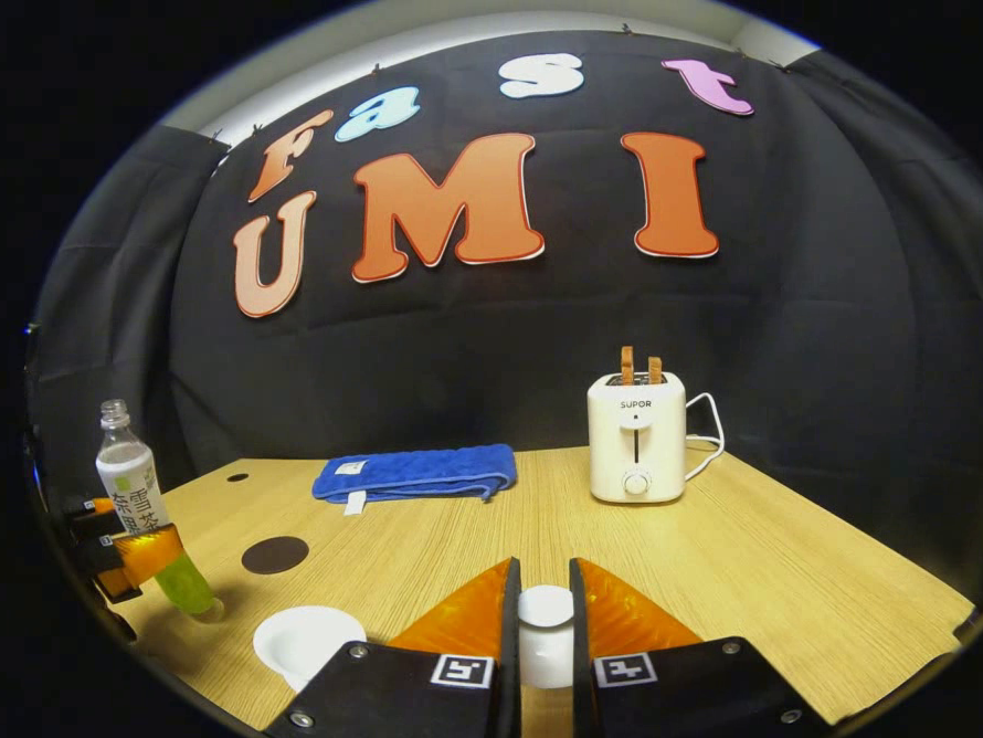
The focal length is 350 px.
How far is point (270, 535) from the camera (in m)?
0.380
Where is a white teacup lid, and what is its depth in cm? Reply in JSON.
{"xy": [548, 604], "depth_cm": 11.8}
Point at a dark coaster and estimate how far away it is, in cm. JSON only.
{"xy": [276, 555], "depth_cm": 33.1}
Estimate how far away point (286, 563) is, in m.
0.315
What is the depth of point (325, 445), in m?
0.729
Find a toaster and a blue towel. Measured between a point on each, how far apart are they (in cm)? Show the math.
Toaster: at (635, 438), depth ≈ 42.6 cm
Blue towel: at (414, 473), depth ≈ 57.8 cm
Difference in the image plane ≈ 34.4 cm
Depth difference = 57.8 − 42.6 = 15.2 cm
Straight-line distance = √(difference in the image plane² + depth difference²) = √(34.4² + 15.2²) = 37.6 cm
